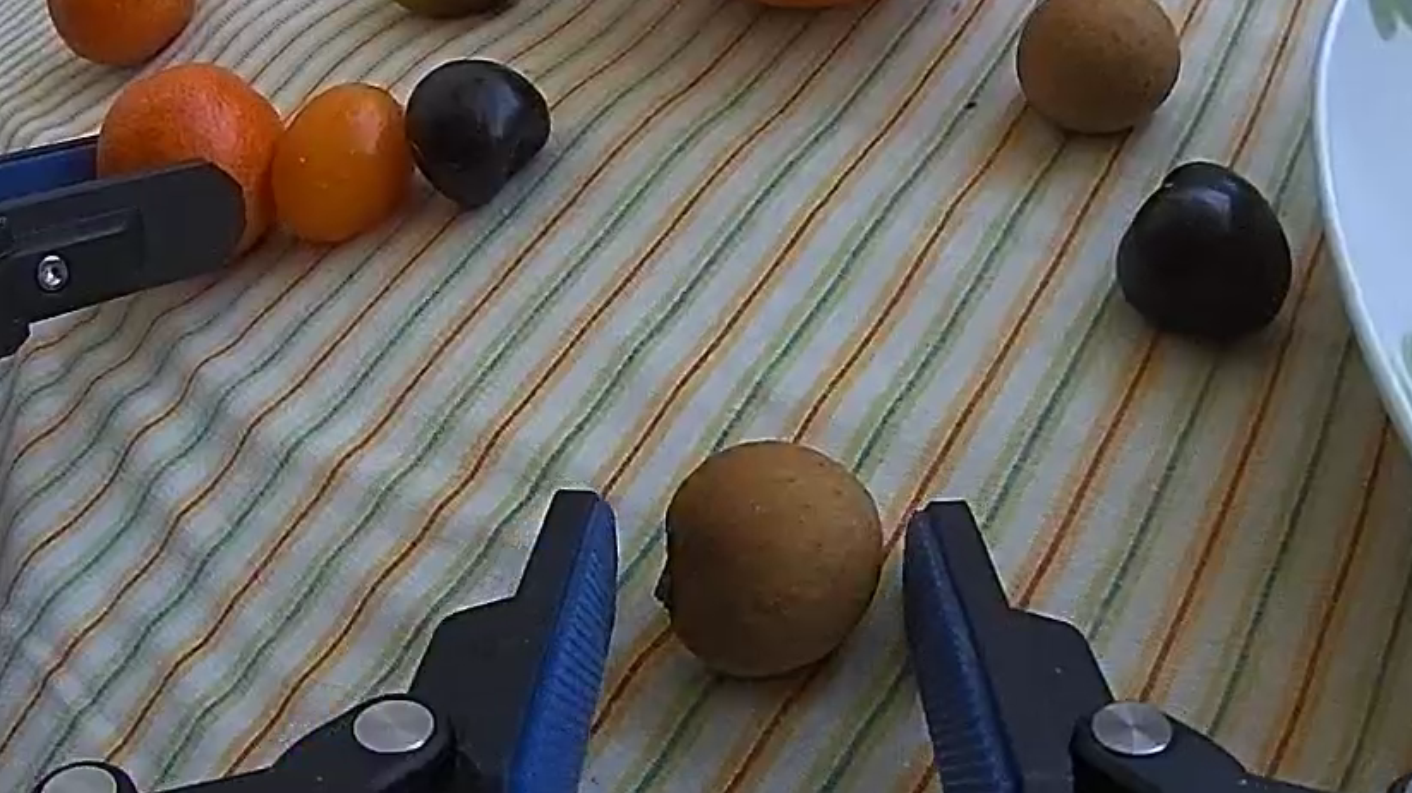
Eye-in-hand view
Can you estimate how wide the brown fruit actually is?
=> The span of the brown fruit from edge to edge is 2.4 cm.
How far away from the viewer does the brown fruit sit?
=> From where the picture was taken, the brown fruit is about 10.7 cm away.
